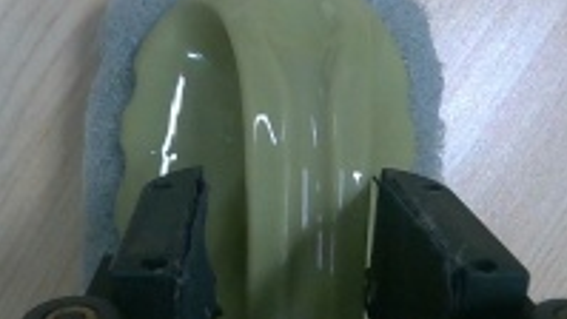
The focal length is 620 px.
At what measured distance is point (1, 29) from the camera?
0.147 m

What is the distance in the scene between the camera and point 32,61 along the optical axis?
0.148 m

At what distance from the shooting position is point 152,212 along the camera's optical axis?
0.087 meters

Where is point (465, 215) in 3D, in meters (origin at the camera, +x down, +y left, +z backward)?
(0.008, -0.025, -0.088)

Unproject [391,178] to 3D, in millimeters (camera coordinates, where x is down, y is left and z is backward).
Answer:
(3, -17, -100)

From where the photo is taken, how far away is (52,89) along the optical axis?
148 mm

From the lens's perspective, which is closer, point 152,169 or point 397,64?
point 152,169

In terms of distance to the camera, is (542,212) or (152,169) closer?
(152,169)

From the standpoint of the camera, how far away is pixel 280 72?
115mm

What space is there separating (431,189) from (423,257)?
0.058 ft

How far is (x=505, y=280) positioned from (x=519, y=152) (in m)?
0.106

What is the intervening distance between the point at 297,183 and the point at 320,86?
0.027 metres

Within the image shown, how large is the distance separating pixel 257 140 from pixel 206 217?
16mm

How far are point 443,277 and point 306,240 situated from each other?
0.026 meters

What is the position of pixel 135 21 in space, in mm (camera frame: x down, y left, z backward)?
(-29, 32, -132)

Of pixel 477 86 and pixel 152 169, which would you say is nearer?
pixel 152 169

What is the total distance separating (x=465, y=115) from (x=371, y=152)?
2.83 inches

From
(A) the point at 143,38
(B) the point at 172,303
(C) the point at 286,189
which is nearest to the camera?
(B) the point at 172,303

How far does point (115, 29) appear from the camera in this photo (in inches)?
5.20

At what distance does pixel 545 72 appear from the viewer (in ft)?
0.569

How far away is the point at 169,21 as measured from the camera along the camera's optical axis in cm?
12.3

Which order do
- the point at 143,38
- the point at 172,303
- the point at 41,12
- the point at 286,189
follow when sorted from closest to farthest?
1. the point at 172,303
2. the point at 286,189
3. the point at 143,38
4. the point at 41,12

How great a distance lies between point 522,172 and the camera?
17.1 centimetres
